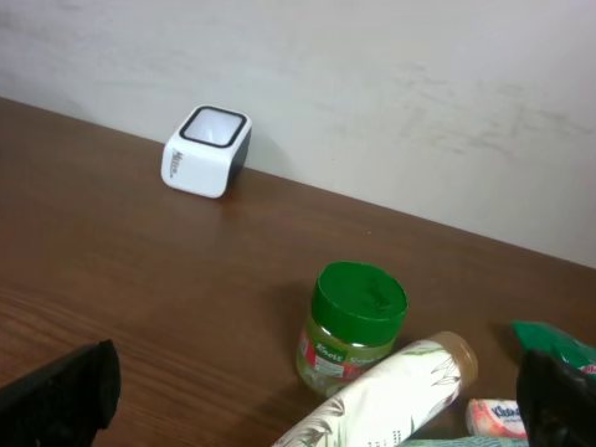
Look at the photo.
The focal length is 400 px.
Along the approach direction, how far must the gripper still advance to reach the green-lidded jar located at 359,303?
Roughly 0.148 m.

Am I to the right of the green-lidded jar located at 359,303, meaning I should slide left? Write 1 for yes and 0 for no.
0

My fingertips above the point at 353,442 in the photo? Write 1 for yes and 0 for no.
1.

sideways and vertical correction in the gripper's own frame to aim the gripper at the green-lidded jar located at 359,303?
0.033 m right; 0.088 m down.

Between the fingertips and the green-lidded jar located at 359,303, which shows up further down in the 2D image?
The fingertips.

